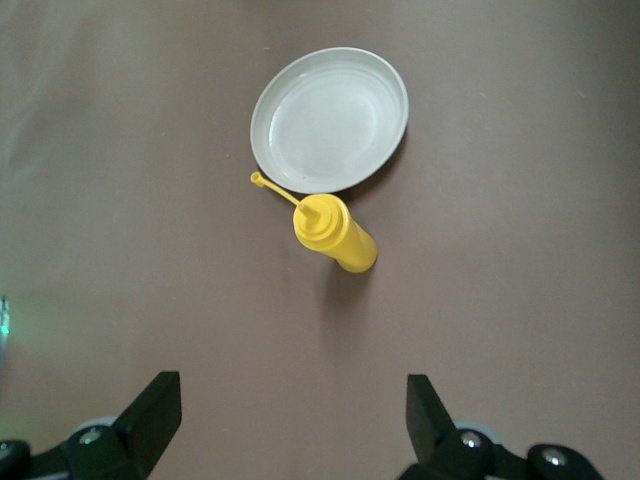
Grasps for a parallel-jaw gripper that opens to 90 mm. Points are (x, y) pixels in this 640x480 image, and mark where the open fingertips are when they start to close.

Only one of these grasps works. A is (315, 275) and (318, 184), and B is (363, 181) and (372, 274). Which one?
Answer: A

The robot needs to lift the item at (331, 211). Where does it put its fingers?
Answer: [[298, 256], [356, 199]]

